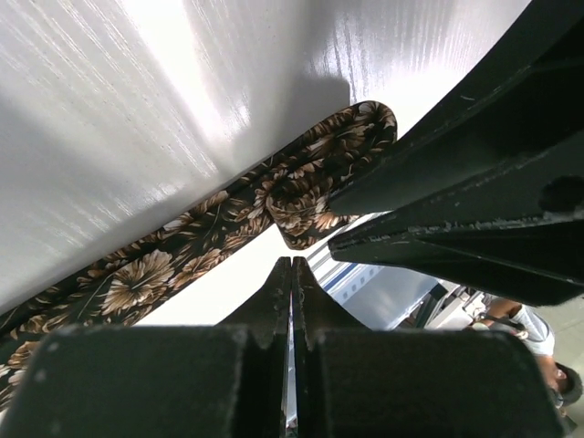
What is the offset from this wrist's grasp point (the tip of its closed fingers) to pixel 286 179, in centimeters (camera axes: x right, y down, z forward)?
(-0.2, -3.4, 0.1)

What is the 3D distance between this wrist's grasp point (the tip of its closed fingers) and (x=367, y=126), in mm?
69

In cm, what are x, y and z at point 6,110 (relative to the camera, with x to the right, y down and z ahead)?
(-6.7, -2.5, 8.2)

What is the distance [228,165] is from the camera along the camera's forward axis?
0.450 feet

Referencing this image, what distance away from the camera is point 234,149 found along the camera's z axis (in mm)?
134

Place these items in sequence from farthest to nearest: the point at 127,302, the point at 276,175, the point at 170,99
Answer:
1. the point at 276,175
2. the point at 127,302
3. the point at 170,99

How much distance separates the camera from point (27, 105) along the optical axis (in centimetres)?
8.3

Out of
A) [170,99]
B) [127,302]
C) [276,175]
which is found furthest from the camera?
[276,175]

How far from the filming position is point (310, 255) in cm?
24.2

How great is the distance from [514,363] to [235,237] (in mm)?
125

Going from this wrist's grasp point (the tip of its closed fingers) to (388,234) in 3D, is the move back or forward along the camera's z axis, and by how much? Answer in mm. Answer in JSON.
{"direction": "back", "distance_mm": 29}

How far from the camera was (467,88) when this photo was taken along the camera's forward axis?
0.115 metres

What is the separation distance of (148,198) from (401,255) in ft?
0.301

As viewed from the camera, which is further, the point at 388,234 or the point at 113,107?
the point at 388,234

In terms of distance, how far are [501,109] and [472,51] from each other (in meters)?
0.120

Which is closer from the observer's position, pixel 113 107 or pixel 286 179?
pixel 113 107

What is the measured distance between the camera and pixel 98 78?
8.9cm

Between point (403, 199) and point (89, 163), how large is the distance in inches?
4.14

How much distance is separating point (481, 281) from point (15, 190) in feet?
0.478

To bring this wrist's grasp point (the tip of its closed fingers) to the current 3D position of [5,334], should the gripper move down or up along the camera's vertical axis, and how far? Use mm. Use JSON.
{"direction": "down", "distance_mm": 20}

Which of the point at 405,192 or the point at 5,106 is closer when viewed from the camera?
the point at 5,106

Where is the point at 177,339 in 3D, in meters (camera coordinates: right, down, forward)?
(-0.011, 0.011, 0.033)

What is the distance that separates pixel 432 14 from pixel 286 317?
0.148 metres

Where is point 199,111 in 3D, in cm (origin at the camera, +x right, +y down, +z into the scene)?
(-3.1, -3.4, 11.4)

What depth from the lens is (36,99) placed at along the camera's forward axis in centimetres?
8.4

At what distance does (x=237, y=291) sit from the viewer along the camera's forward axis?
20.4 centimetres

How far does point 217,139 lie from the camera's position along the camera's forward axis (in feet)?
0.412
